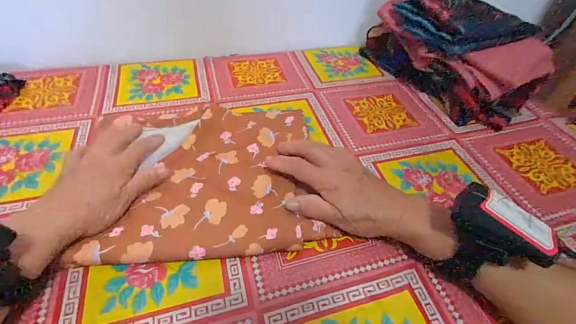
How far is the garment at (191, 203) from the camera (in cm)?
33.3
